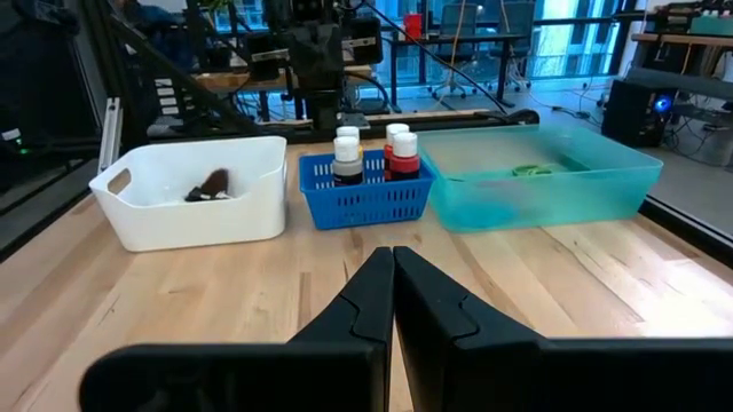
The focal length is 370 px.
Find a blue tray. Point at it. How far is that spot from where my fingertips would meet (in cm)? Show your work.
Where the fingertips would meet: at (400, 267), depth ≈ 10.9 cm
Blue tray: at (375, 201), depth ≈ 42.1 cm
Forward = object depth - fingertip depth = 42.1 - 10.9 = 31.2 cm
Right of the fingertips ≈ 0.1 cm
Down from the fingertips ≈ -2.1 cm
Total distance = sqrt(forward^2 + right^2 + down^2) = sqrt(31.2^2 + 0.1^2 + (-2.1)^2) = 31.3 cm
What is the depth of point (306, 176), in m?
0.481
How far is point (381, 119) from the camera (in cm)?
78.8
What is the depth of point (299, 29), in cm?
48.1
